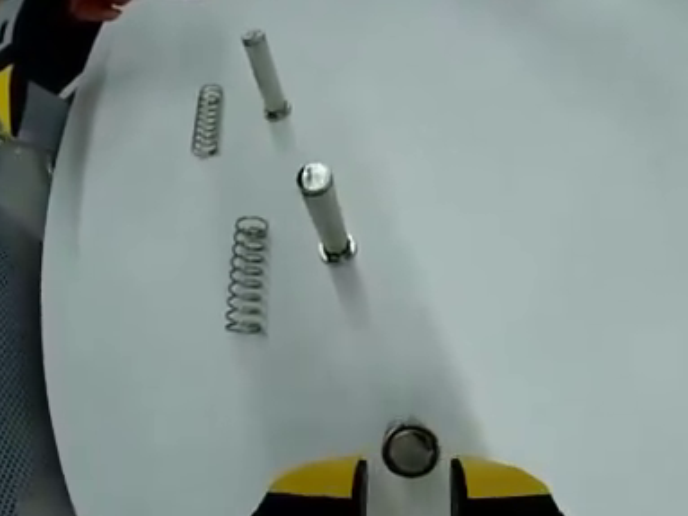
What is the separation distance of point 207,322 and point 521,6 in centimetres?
34.0

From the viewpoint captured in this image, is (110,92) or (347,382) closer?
(347,382)

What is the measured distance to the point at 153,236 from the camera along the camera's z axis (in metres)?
0.194

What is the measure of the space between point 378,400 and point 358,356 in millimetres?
20

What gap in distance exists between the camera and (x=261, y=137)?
211 millimetres

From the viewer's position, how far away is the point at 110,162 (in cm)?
22.8

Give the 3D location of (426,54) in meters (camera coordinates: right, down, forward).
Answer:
(0.051, -0.138, 0.227)

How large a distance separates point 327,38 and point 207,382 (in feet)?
0.777

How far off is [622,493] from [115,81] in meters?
0.459

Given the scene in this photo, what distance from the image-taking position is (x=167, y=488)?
14.0 cm

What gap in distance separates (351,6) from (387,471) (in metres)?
0.321

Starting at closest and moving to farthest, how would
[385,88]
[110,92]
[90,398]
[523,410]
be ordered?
[523,410], [90,398], [385,88], [110,92]

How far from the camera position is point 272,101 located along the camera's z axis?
0.676 feet

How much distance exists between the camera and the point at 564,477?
119 millimetres

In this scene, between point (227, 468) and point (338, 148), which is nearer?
point (227, 468)

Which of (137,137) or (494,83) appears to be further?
(137,137)

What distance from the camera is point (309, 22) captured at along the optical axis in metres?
0.260

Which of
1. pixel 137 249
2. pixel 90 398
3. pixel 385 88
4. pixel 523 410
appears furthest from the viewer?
pixel 385 88

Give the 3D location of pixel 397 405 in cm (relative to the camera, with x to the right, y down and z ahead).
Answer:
(2.1, 5.9, 14.3)

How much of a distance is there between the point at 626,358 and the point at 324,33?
284mm

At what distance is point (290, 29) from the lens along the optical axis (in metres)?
0.259

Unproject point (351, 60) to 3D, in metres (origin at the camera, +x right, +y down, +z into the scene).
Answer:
(0.001, -0.133, 0.232)

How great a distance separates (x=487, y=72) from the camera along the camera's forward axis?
215mm
